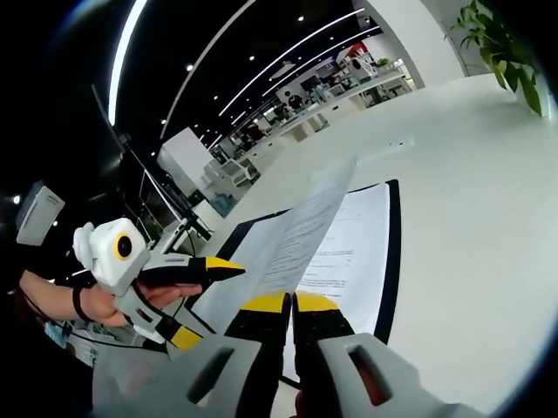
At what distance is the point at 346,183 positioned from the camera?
0.339m

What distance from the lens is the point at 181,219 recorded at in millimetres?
593

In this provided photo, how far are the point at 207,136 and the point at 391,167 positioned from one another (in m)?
6.037

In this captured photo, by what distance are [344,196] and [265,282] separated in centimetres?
20.0

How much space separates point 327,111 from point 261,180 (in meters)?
1.723

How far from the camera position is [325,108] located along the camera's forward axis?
200.8 centimetres

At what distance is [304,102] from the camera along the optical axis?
4.893 m

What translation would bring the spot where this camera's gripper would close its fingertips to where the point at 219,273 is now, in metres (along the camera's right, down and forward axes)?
(-0.083, 0.010, 0.074)

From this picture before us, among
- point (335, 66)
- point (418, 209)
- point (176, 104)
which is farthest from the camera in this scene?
point (335, 66)

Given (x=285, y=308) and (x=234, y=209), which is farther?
(x=234, y=209)

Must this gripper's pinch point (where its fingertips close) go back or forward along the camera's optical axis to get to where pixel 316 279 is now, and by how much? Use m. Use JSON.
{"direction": "forward", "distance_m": 0.091}

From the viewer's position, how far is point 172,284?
18.5 cm

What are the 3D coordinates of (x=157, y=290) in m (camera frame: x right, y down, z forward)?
(-0.162, 0.097, 0.174)

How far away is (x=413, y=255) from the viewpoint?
0.161 metres

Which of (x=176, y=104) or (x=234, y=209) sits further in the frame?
(x=176, y=104)

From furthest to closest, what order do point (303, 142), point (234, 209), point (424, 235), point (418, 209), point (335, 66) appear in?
point (335, 66) > point (303, 142) > point (234, 209) > point (418, 209) > point (424, 235)

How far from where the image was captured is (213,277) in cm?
19.9

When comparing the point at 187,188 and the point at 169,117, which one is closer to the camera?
the point at 169,117

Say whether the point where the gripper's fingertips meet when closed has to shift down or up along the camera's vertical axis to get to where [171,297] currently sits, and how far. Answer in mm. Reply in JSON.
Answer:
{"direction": "down", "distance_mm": 47}

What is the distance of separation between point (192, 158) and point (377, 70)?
5190 millimetres

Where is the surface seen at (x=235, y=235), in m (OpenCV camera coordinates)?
(-0.152, 0.068, 0.536)

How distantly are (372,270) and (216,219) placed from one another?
2.115 metres

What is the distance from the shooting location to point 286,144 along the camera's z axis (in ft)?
8.665

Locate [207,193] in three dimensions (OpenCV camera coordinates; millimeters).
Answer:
(-1941, -472, 4203)

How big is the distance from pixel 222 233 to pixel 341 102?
208.5 centimetres

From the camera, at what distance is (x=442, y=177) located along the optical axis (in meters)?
0.198

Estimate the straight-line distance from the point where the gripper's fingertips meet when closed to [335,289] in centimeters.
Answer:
8.5
